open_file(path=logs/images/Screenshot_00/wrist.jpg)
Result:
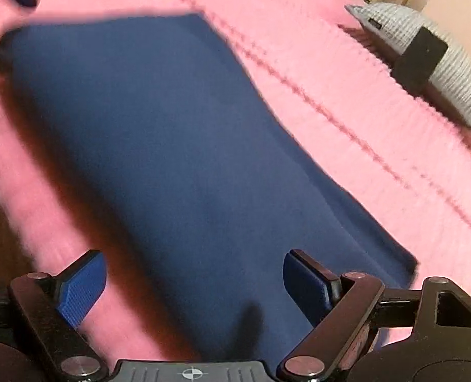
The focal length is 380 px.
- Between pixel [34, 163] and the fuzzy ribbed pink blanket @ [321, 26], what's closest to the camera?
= pixel [34, 163]
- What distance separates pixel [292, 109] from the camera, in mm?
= 394
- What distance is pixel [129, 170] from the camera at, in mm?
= 187
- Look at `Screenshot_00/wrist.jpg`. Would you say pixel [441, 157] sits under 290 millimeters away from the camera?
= no
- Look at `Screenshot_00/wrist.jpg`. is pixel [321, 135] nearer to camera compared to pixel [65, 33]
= no
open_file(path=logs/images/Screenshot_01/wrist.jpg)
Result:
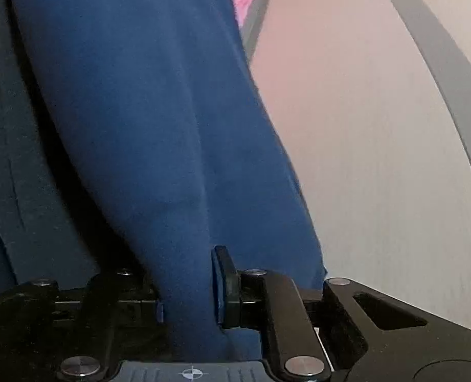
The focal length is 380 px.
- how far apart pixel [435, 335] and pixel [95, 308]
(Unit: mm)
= 73
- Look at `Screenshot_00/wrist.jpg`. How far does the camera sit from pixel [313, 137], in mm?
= 377
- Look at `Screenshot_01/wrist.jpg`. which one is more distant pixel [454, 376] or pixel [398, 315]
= pixel [398, 315]
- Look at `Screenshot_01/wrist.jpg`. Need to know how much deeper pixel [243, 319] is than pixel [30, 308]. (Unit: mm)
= 26
